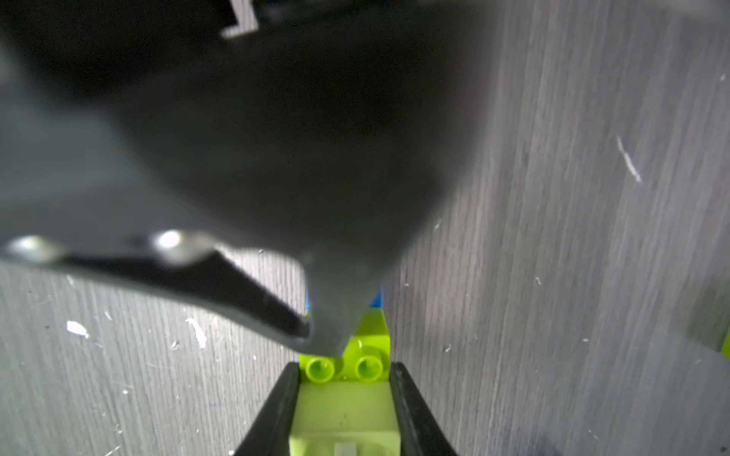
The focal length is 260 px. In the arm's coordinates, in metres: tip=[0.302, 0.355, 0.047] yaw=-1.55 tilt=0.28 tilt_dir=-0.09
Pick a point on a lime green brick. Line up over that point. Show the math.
Lime green brick: at (346, 421)
Spot straight below the gripper: (355, 375)
Error right in the picture ~ -0.003 m
Error up in the picture ~ 0.001 m
Picture right, in the arm's axes = (cos(yaw), sin(yaw)) = (cos(-1.55), sin(-1.55)) = (0.021, -1.000)
Picture up, in the arm's axes = (-sin(yaw), cos(yaw)) = (1.000, 0.021)
Move = error right * picture right + error up * picture up = -0.003 * (0.021, -1.000) + 0.001 * (1.000, 0.021) = (0.001, 0.003) m
Goal = tip + move = (0.302, 0.355) + (0.001, 0.003) = (0.303, 0.358) m
Distance to move = sqrt(0.001**2 + 0.003**2) = 0.003 m
Lined up before the move (within 0.02 m)? 0.003 < 0.02, so yes
